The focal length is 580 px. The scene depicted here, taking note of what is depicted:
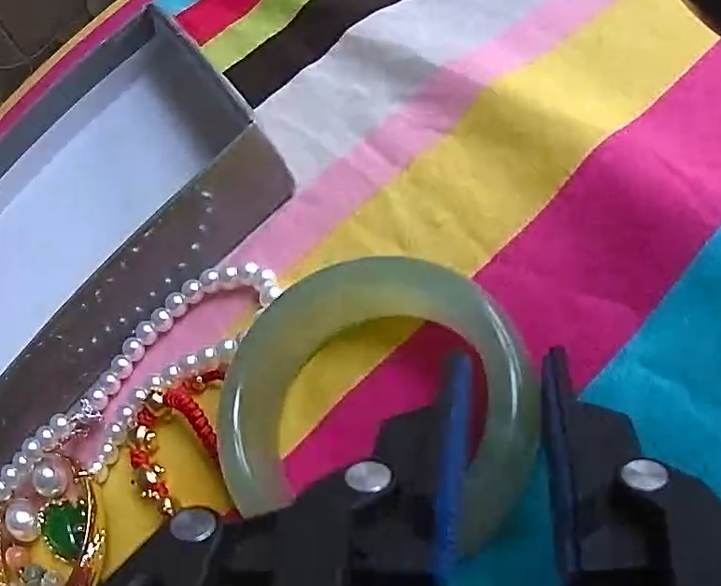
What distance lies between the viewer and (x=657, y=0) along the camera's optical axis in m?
0.17

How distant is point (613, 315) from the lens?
0.12 metres

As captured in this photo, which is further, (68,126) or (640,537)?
(68,126)

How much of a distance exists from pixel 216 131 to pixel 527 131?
124 millimetres

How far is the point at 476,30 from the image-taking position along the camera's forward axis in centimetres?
19.6

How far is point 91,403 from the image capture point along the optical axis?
17.9 centimetres

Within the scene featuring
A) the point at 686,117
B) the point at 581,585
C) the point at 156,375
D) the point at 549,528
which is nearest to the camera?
the point at 581,585

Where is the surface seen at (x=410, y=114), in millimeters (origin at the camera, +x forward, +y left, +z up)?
(185, -15, 59)

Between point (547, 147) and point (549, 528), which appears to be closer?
point (549, 528)

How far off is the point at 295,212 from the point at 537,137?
0.259ft

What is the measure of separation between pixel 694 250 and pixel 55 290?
0.23 meters

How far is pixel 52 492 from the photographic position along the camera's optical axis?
161mm

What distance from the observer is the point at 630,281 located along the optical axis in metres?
0.13

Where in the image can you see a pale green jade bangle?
(286, 360)

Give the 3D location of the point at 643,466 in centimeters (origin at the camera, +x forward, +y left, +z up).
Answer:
(7.3, -3.9, -2.6)

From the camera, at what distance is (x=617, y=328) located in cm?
12.3

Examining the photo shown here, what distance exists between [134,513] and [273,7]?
23.6 cm

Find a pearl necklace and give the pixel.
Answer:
(155, 332)

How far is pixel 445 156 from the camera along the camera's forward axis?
170 mm

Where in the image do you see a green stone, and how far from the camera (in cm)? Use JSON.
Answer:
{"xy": [62, 533], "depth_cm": 15.3}
